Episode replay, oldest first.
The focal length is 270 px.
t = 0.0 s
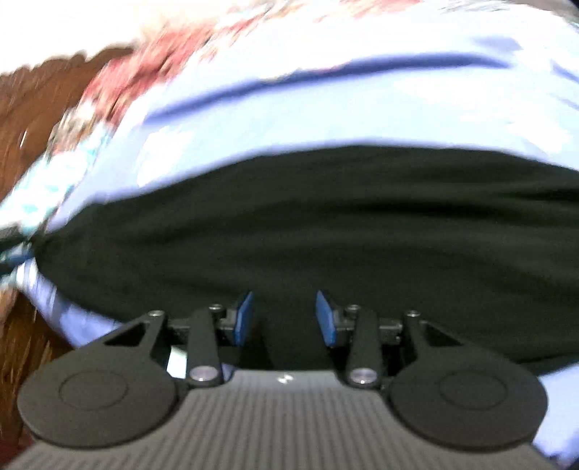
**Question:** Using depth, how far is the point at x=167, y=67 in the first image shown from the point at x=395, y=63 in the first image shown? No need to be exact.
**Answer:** Approximately 0.82 meters

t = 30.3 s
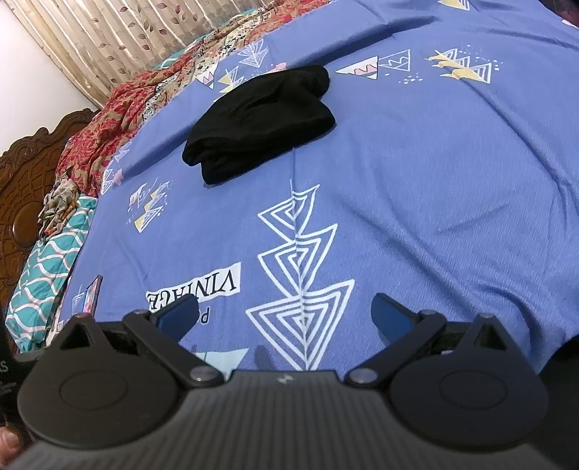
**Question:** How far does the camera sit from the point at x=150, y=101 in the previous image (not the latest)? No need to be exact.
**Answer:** Approximately 0.74 meters

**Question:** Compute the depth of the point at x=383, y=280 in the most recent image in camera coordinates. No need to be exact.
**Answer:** Approximately 0.18 meters

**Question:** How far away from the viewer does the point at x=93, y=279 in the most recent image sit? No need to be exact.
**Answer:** Approximately 0.48 meters

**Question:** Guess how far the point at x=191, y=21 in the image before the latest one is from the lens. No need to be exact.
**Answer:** Approximately 1.06 meters

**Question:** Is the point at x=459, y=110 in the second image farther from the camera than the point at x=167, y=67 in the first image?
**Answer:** No

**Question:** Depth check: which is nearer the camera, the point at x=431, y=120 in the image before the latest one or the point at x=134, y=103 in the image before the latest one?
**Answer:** The point at x=431, y=120 in the image before the latest one

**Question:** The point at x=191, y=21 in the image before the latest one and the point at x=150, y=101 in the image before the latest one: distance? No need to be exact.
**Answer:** Approximately 0.77 meters

